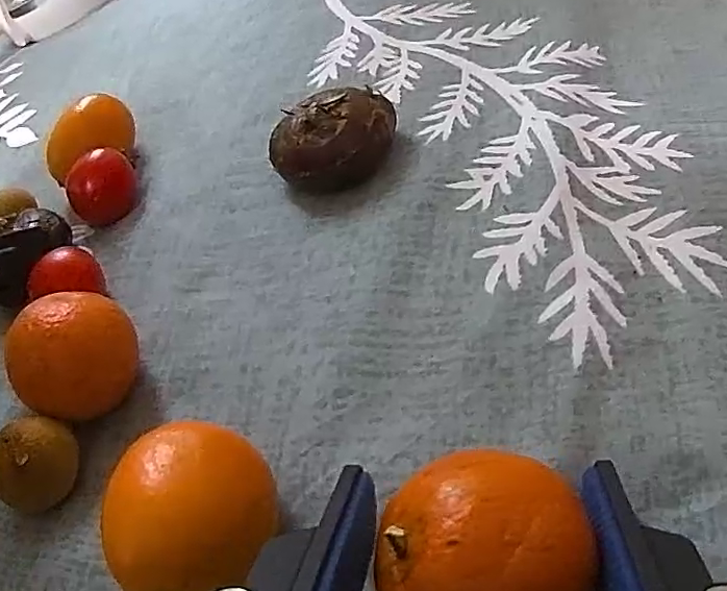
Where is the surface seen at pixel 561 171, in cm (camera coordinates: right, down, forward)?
(5.7, -3.7, 17.8)

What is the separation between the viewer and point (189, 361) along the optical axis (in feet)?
0.58

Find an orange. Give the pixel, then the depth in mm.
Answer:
[486, 559], 87 mm

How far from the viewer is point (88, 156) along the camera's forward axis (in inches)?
9.15

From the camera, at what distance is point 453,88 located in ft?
0.74

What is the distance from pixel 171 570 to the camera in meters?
0.11

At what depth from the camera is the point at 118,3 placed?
0.46 metres

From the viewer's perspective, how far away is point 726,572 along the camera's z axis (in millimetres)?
97

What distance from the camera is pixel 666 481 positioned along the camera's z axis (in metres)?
0.11

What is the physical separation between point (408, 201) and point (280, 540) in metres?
0.12

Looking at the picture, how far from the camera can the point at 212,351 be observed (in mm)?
175

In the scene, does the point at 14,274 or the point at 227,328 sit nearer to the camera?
the point at 227,328

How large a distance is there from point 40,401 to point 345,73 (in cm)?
17.4

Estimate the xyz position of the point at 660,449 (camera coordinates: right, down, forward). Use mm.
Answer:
(60, 32, 118)

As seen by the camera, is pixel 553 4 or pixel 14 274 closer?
pixel 14 274

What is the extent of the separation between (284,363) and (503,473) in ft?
0.26
